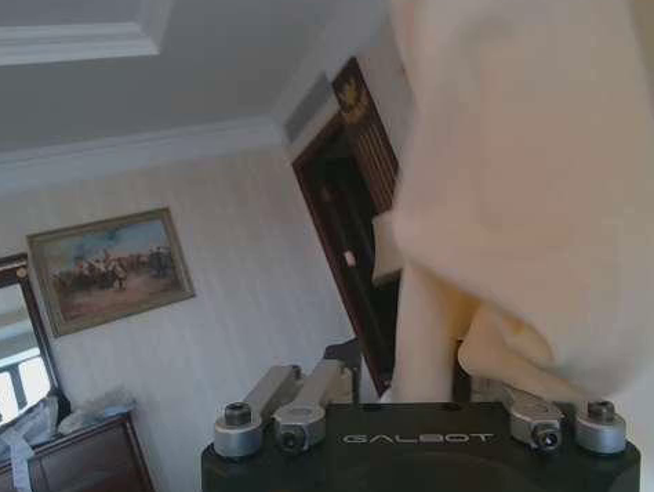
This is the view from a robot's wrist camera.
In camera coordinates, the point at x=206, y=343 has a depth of 3.518m.
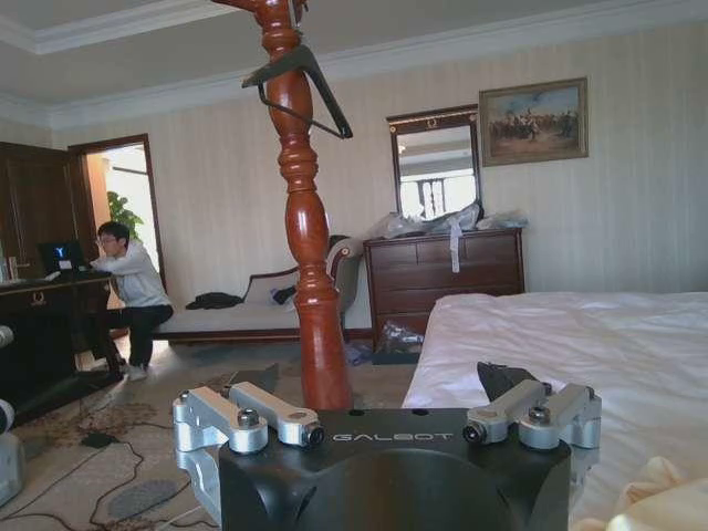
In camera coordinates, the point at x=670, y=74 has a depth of 3.280m.
